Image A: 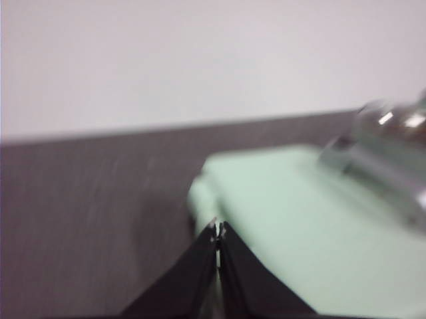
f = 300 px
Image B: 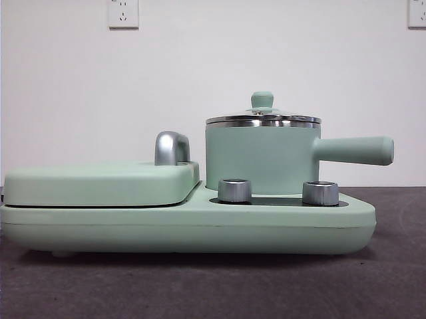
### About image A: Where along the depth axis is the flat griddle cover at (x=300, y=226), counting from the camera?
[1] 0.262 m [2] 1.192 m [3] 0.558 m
1

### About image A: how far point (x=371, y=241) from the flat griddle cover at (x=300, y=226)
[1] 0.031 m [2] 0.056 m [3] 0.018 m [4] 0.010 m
2

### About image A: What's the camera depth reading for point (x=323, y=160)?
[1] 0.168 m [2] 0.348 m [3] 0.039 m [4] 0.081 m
2

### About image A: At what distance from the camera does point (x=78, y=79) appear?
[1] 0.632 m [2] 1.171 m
1

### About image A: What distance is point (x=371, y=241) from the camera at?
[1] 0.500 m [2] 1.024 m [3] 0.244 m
3

